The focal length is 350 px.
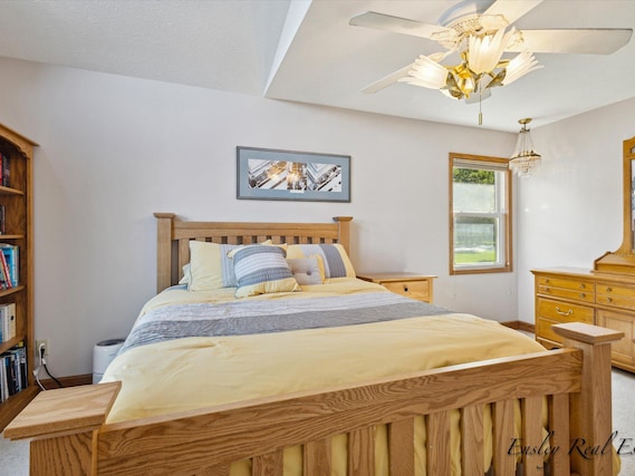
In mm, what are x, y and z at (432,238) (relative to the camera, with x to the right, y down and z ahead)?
(1246, 0, 3775)

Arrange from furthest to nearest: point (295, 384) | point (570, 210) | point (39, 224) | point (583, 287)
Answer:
point (570, 210)
point (583, 287)
point (39, 224)
point (295, 384)

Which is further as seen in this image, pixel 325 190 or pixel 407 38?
pixel 325 190

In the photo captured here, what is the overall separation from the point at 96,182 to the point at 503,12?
281 cm

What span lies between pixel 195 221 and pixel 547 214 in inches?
145

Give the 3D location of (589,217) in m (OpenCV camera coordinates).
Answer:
(2.69, -0.20, 3.42)

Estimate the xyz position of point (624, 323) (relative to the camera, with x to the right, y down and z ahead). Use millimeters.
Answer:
(2432, 681, 2738)

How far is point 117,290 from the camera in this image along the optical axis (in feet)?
8.84

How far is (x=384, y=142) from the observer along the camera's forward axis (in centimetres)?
355

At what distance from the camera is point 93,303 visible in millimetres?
2640

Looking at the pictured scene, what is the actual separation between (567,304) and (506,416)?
2.74 meters

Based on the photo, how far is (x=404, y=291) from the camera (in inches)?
121

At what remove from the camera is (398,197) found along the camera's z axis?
11.9 feet

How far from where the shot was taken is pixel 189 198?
2.87m

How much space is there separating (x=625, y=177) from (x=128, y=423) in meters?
4.04

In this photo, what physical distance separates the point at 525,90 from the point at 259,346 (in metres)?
3.01

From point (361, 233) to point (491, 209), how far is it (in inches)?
72.2

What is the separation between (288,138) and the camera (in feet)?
10.4

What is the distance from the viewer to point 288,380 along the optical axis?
3.12 ft

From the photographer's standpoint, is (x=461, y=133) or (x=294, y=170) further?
(x=461, y=133)

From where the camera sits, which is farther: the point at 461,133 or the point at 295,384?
the point at 461,133

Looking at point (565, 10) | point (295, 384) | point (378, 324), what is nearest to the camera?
point (295, 384)

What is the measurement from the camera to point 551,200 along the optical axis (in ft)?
12.5
